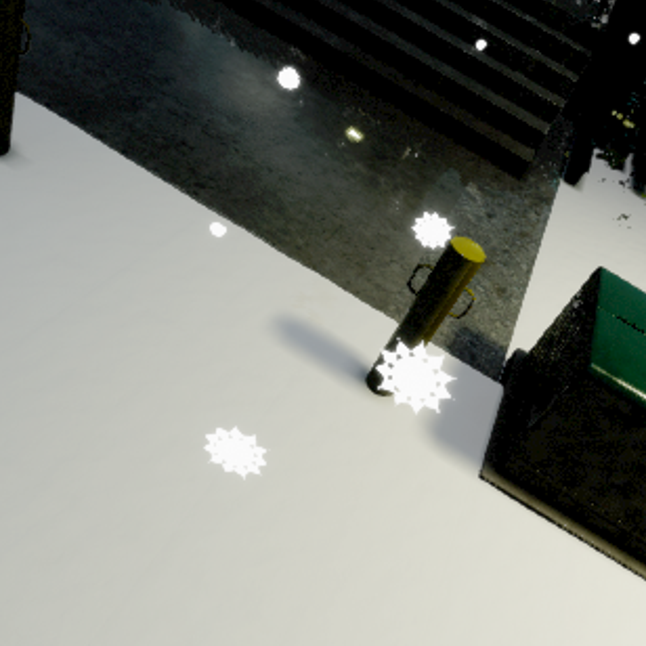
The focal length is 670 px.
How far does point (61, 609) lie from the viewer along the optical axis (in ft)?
8.84

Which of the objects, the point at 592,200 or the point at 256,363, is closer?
the point at 256,363

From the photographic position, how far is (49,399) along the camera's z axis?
11.0 feet

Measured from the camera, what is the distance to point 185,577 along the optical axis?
297 cm

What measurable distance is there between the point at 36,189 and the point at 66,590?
271 cm

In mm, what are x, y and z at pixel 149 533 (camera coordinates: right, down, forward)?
(-768, 946, 3056)

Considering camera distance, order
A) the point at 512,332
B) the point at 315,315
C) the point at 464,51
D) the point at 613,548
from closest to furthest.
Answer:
the point at 613,548 → the point at 315,315 → the point at 512,332 → the point at 464,51

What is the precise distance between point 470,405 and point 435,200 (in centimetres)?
292

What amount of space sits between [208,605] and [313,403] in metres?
1.39

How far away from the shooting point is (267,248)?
4.96m

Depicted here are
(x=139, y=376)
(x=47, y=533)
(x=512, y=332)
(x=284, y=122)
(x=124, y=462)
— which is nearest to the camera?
(x=47, y=533)

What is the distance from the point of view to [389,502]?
3673mm

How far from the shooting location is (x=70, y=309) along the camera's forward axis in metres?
3.84

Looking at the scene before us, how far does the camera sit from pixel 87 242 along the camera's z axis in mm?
4295

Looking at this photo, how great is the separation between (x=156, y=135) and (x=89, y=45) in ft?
4.83

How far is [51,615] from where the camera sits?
8.73 ft

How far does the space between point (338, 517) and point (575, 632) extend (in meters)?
1.41

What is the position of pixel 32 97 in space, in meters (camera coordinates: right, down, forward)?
(-2.26, -1.77, 5.37)

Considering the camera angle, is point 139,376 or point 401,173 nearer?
point 139,376

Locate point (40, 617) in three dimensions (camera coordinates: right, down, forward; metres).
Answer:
(-1.08, 1.14, 2.65)

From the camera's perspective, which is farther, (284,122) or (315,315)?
(284,122)

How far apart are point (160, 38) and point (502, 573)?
6140mm

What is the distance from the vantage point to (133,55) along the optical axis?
655cm
